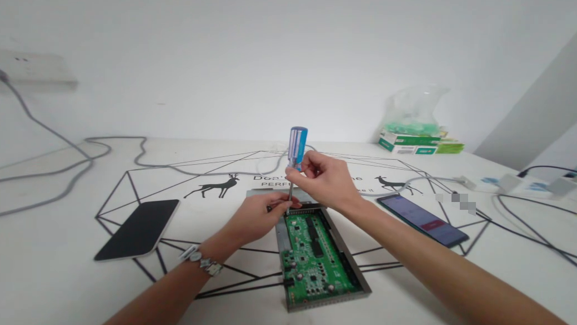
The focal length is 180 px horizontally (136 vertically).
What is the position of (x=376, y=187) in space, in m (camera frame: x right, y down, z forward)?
(0.239, 0.091, 0.481)

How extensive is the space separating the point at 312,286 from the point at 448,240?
26.6cm

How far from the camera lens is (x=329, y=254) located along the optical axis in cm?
27.6

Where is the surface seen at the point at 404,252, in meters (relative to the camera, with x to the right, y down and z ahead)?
(0.135, 0.138, 0.203)

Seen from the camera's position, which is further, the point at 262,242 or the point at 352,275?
the point at 262,242

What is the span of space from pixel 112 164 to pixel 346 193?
0.686m

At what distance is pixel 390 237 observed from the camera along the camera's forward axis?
208 millimetres

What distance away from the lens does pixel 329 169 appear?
24.0 cm

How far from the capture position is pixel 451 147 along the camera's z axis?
0.745m

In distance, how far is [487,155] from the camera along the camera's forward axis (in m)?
0.813

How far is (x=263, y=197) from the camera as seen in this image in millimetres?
283

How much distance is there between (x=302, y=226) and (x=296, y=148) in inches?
8.11

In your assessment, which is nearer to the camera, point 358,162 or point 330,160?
point 330,160

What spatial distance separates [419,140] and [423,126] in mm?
74

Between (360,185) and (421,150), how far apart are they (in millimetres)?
452

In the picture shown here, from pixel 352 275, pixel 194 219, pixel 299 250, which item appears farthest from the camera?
pixel 194 219

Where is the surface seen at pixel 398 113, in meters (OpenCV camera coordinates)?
(0.476, -0.280, 0.766)

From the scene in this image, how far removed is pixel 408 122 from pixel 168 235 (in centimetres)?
92.5

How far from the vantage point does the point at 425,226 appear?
0.338 meters

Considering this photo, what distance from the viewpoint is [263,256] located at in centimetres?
28.0

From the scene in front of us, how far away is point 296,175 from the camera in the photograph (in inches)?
9.47

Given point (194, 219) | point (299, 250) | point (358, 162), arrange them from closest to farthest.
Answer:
point (299, 250) → point (194, 219) → point (358, 162)
